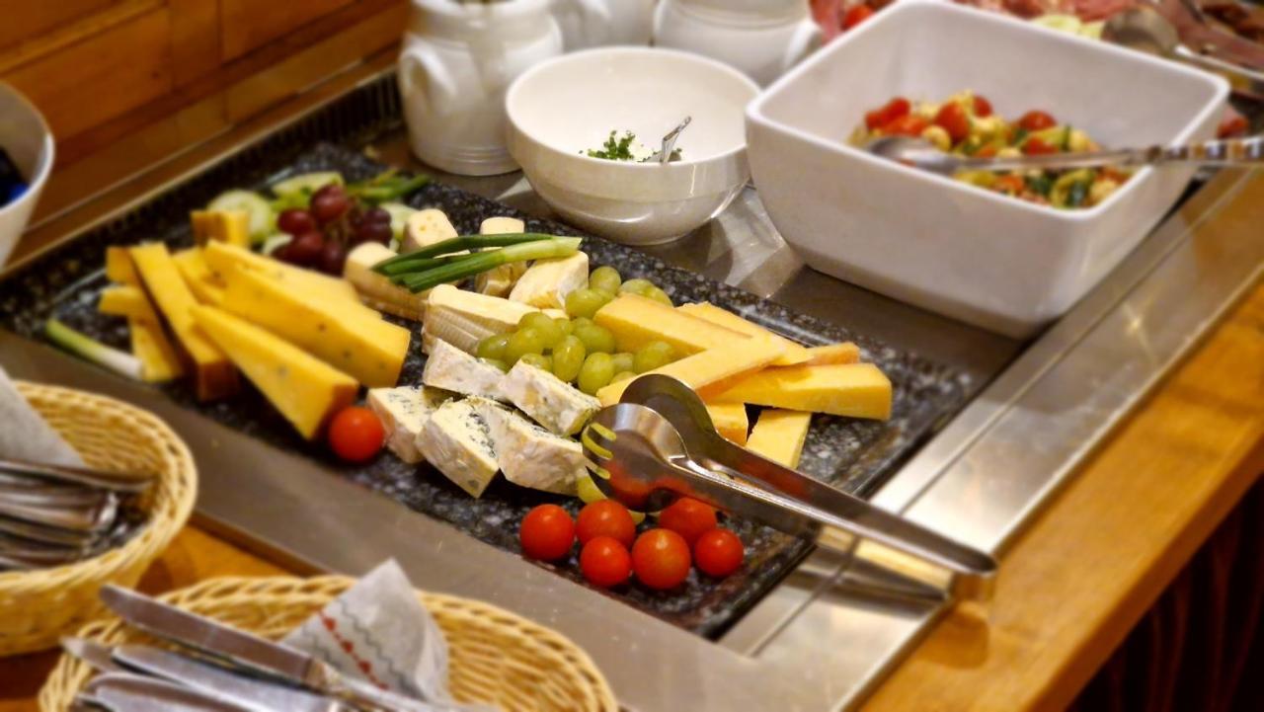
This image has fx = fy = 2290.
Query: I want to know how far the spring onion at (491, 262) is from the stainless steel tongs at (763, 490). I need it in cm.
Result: ~17.4 cm.
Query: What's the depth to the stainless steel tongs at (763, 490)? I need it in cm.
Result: ~101.4 cm.
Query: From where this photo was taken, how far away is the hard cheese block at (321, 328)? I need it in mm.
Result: ~1034 mm.
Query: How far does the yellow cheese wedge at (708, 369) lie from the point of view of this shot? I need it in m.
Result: ~1.045 m.
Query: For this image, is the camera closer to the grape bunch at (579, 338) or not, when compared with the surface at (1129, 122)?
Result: Yep.
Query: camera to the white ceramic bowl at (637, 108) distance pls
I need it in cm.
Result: ~118.4 cm.
